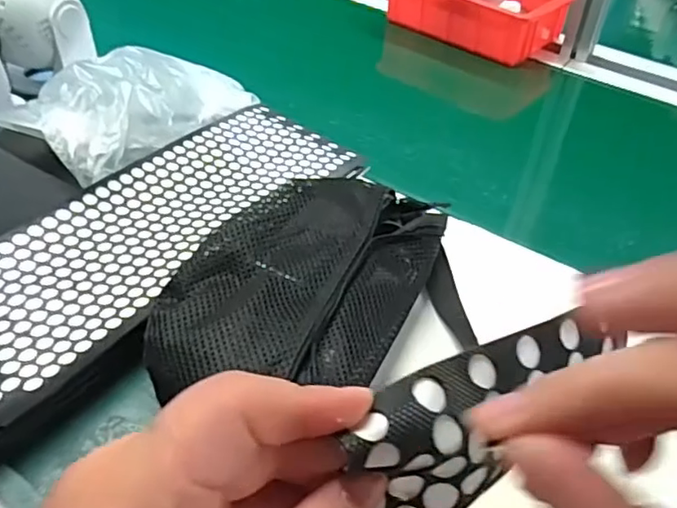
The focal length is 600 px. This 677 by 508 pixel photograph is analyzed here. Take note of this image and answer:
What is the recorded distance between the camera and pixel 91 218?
47.9 cm

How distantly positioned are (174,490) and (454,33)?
830 millimetres

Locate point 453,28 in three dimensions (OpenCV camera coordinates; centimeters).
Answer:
(16.5, -32.2, 84.5)

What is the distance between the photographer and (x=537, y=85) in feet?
3.006

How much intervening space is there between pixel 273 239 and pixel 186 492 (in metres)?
0.311

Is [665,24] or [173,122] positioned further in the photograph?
[665,24]

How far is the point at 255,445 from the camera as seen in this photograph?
0.146 meters

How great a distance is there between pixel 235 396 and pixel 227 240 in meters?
0.306

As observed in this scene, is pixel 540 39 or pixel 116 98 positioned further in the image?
pixel 540 39

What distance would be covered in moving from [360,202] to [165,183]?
17.1 centimetres

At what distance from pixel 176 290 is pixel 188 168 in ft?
0.546

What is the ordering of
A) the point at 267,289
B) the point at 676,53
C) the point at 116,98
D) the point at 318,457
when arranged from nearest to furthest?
the point at 318,457
the point at 267,289
the point at 116,98
the point at 676,53

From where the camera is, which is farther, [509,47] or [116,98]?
[509,47]

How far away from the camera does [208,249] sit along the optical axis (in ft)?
1.418

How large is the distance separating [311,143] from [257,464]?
46.7 cm

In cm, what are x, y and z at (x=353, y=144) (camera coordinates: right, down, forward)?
(1.7, -11.8, 64.4)

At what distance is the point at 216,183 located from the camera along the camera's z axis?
53.3 centimetres

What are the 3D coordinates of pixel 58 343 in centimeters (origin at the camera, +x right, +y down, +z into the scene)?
(-17.7, 5.7, 39.8)

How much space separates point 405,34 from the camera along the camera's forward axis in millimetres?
901

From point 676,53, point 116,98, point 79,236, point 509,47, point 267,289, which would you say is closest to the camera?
point 267,289

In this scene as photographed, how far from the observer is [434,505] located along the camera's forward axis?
0.563 feet

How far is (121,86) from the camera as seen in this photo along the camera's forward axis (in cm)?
54.1

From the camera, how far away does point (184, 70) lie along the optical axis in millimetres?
590
